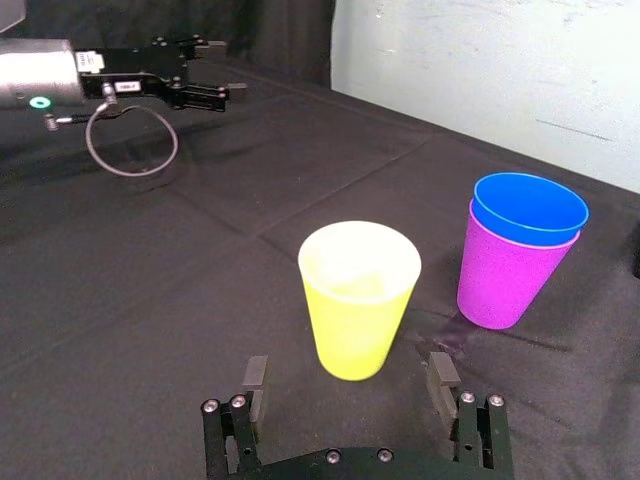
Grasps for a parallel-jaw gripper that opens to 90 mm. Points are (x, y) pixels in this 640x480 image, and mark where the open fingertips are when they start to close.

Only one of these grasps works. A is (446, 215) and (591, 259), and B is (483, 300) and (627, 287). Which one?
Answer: A

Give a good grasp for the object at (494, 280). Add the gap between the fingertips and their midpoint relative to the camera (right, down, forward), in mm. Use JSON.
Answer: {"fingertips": [[448, 217], [587, 262]], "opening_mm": 85, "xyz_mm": [120, -5, 249]}

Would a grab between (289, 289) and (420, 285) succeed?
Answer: Yes

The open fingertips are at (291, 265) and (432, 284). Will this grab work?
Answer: Yes

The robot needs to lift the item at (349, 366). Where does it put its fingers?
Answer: [[282, 288], [432, 303]]

